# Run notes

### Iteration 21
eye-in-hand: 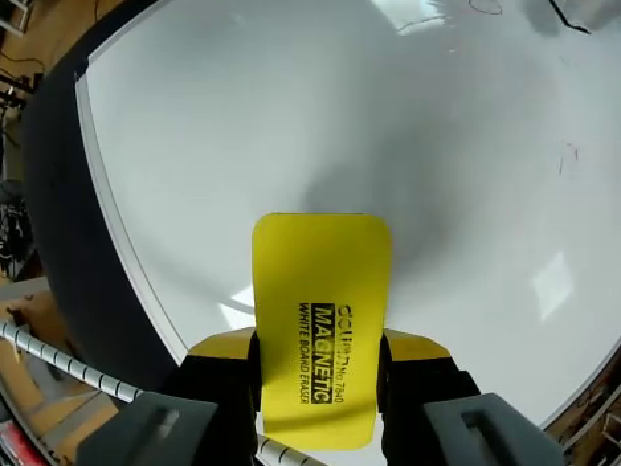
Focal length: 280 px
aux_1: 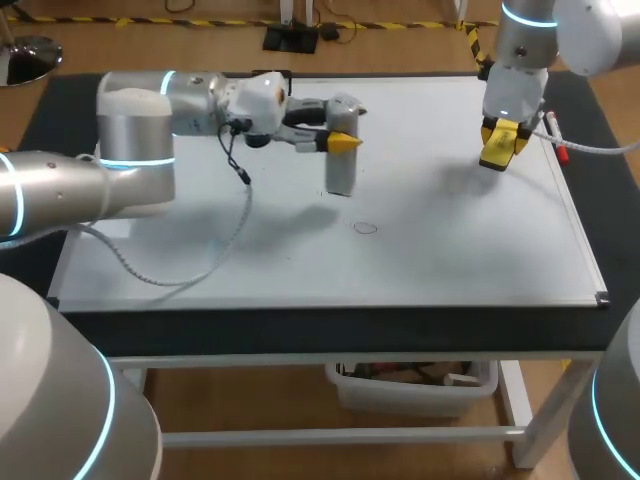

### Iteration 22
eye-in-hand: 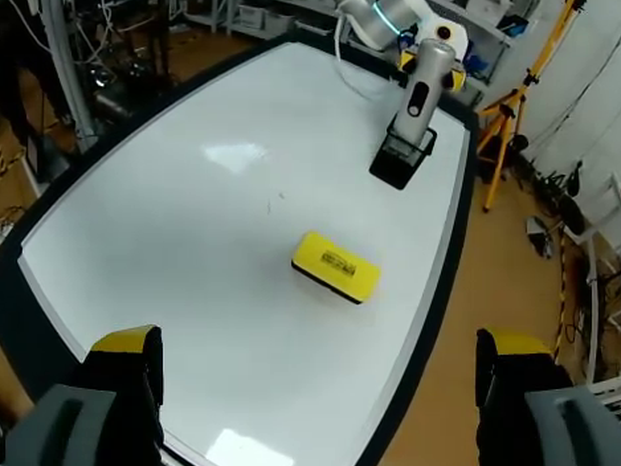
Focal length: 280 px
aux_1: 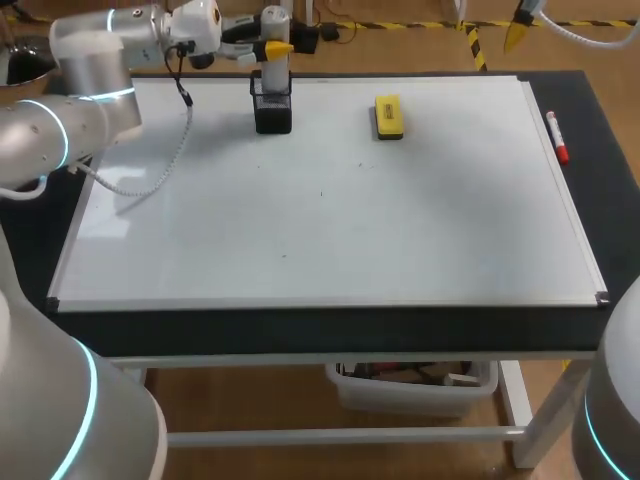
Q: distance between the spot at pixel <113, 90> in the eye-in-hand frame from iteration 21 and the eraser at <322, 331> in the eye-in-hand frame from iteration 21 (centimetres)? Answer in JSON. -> {"result_cm": 24.8}
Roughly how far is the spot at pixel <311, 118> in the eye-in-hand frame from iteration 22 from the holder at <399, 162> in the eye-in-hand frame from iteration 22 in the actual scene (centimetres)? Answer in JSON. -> {"result_cm": 20.4}
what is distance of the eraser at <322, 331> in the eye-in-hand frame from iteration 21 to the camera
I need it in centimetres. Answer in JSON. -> {"result_cm": 9.0}
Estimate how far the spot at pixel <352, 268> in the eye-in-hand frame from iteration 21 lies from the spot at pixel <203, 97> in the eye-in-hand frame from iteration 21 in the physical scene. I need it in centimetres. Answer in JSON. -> {"result_cm": 16.0}
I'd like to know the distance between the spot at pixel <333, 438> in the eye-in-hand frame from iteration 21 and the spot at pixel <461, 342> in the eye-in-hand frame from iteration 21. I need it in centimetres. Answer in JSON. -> {"result_cm": 12.7}
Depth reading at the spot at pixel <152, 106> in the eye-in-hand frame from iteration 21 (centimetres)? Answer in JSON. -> {"result_cm": 17.2}
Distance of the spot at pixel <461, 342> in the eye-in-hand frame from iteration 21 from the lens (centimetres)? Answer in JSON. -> {"result_cm": 17.0}
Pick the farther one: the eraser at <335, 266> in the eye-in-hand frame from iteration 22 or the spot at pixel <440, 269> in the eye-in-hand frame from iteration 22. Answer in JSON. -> {"result": "spot at pixel <440, 269> in the eye-in-hand frame from iteration 22"}
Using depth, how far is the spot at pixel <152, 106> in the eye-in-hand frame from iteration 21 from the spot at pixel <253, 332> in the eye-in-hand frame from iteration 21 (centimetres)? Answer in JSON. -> {"result_cm": 18.2}
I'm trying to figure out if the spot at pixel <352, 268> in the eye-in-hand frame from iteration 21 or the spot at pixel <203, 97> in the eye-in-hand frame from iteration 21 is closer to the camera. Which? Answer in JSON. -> {"result": "spot at pixel <352, 268> in the eye-in-hand frame from iteration 21"}
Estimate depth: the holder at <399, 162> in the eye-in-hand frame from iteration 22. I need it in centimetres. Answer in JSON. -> {"result_cm": 43.3}
